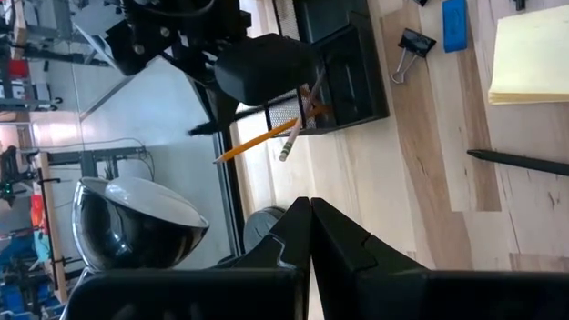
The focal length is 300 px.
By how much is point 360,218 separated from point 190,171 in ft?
7.358

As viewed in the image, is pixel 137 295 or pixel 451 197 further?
pixel 451 197

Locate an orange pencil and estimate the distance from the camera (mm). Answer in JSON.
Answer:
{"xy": [259, 140], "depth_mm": 332}

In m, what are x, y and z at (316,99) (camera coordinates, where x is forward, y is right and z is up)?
(0.341, 0.037, 0.070)

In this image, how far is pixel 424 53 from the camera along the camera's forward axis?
0.305 metres

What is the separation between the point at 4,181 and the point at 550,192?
348.8 cm

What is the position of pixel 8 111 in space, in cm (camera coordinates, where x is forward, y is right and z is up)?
(395.3, -368.7, 65.1)

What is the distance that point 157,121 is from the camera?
2.773m

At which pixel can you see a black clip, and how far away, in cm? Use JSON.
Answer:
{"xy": [409, 45], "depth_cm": 31.4}

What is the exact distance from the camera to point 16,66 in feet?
13.438

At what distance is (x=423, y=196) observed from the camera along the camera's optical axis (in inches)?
12.87

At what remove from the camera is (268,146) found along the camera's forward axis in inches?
19.56

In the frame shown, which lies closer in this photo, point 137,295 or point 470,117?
point 137,295

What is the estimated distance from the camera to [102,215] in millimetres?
246

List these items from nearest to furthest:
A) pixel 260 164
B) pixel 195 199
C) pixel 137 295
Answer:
pixel 137 295, pixel 260 164, pixel 195 199

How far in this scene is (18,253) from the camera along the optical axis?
2.529 m

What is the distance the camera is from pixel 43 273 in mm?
2508

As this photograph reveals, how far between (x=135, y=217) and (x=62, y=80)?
16.921 ft

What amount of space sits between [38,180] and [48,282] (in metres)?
0.851
